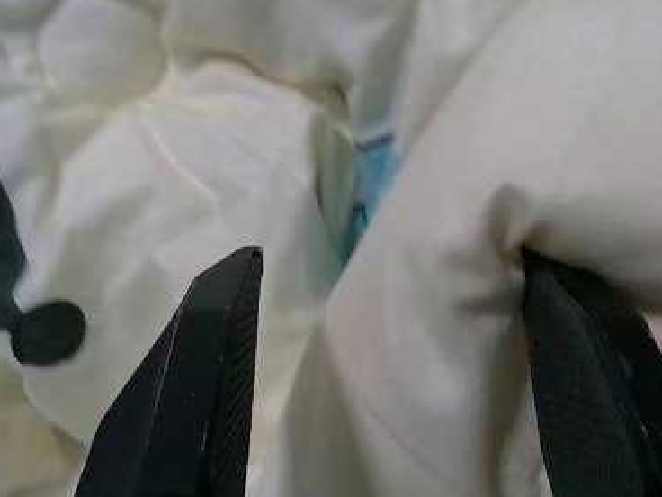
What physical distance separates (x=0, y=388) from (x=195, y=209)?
0.07 meters

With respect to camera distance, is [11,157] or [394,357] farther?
[11,157]

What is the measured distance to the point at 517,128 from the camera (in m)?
0.10

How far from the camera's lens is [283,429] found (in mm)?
122

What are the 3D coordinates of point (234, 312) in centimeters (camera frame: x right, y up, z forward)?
(-1.2, -0.8, 9.1)

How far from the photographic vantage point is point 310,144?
0.538 ft

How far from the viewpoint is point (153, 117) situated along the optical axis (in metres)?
0.17

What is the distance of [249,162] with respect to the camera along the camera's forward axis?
164mm

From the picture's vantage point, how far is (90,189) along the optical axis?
0.558ft

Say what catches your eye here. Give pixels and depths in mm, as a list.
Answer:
- comforter (612, 155): 92 mm

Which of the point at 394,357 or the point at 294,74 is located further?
the point at 294,74

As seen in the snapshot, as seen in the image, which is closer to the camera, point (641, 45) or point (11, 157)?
point (641, 45)

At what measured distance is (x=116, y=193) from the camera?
0.17 metres

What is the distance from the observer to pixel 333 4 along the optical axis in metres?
0.15

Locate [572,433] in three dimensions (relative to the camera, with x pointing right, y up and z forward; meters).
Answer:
(0.029, -0.022, 0.088)

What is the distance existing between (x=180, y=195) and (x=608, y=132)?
10.1 centimetres

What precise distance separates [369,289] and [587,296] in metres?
0.03

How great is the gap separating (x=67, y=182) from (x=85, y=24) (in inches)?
1.52
